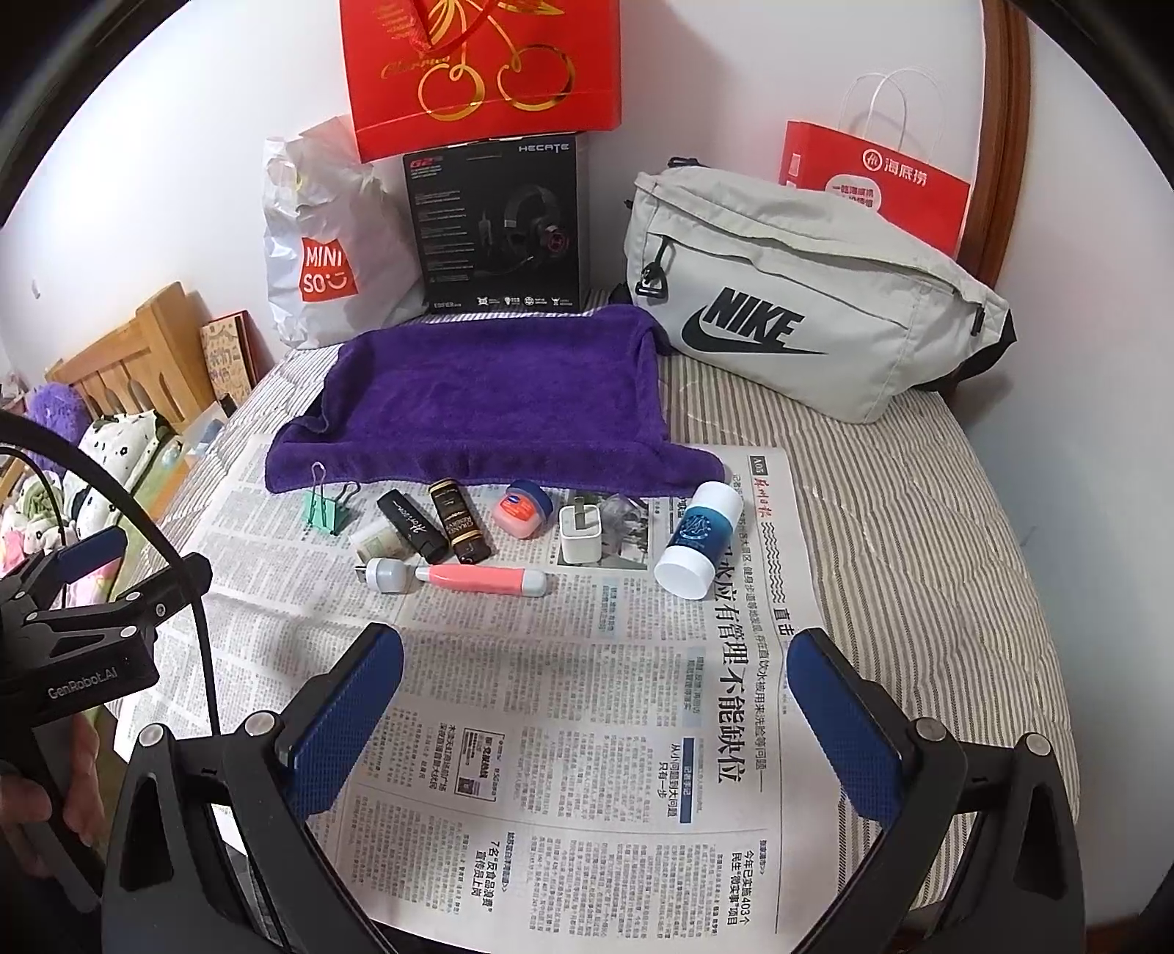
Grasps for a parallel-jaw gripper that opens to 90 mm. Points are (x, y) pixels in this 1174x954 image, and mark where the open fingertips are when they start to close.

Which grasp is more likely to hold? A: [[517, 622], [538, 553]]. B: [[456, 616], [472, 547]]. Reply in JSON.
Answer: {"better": "A", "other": "blocked"}

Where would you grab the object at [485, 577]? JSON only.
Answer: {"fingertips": [[497, 616], [506, 555]]}

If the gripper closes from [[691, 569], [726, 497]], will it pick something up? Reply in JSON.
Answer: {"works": false, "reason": "finger_hits_object"}

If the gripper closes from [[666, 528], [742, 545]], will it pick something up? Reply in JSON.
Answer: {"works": true}

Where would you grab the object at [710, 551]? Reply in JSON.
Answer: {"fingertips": [[662, 531], [739, 564]]}

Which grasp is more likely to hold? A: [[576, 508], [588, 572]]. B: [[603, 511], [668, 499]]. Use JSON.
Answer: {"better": "A", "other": "misses"}

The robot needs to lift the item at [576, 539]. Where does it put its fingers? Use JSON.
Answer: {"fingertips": [[547, 540], [616, 537]]}

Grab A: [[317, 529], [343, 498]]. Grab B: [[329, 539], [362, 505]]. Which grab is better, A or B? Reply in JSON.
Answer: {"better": "A", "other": "misses"}

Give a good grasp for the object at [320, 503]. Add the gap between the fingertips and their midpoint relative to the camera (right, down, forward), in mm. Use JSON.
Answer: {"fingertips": [[313, 534], [342, 493]], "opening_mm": 45, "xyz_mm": [-219, 11, 323]}

